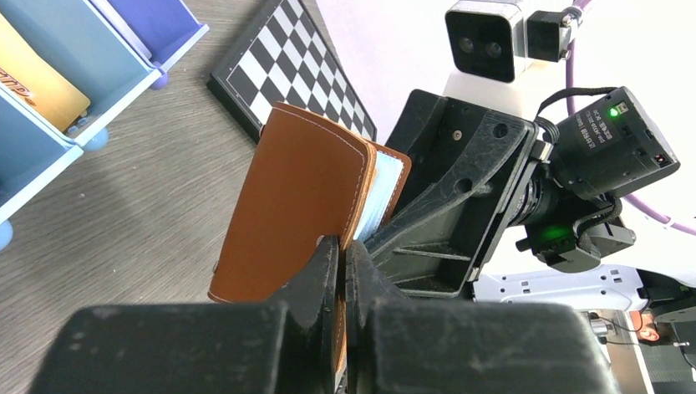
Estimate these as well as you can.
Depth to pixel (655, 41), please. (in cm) 60.1 centimetres
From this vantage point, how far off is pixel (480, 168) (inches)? 6.9 inches
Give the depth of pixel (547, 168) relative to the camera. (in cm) 24.4 centimetres
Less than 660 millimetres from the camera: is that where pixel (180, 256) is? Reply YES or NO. YES
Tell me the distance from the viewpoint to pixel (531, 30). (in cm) 17.8 centimetres
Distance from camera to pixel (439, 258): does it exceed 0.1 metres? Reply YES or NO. YES
